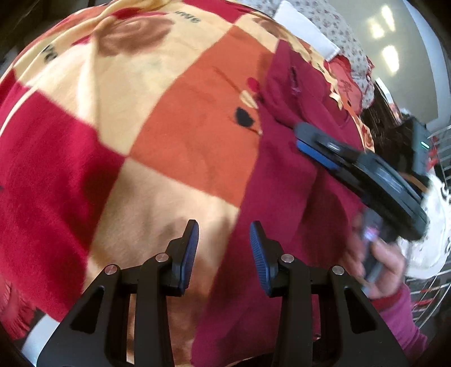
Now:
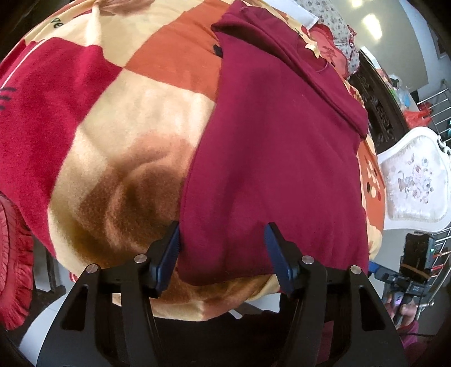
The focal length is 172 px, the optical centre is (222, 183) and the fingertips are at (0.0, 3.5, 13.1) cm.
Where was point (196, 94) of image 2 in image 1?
[211, 198]
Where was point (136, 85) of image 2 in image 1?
[144, 185]
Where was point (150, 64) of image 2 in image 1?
[160, 148]
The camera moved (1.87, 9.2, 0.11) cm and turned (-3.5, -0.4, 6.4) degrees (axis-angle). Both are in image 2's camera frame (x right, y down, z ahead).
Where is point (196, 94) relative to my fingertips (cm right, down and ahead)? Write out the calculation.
Match in image 1: (211, 198)
Lens distortion: too large to triangulate
Depth ≈ 15.5 cm
Right of the camera ≈ -2.7 cm
Down from the camera ≈ -8.9 cm
From the fingertips = (right, down, depth) − fingertips = (-2.7, -8.9, 15.5) − (0.0, 3.5, 13.1) = (-2.7, -12.4, 2.4) cm
Would closing now pinch that exact spot? no
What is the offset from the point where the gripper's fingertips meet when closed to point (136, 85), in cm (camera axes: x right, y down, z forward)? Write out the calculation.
Match in image 1: (144, 185)
Lens distortion: too large to triangulate
Depth ≈ 12.5 cm
Right of the camera ≈ -7.9 cm
Down from the camera ≈ -9.0 cm
From the fingertips = (right, down, depth) − fingertips = (-7.9, -9.0, 12.5) − (0.0, 3.5, 13.1) = (-7.9, -12.5, -0.6) cm
Would closing now pinch that exact spot? no
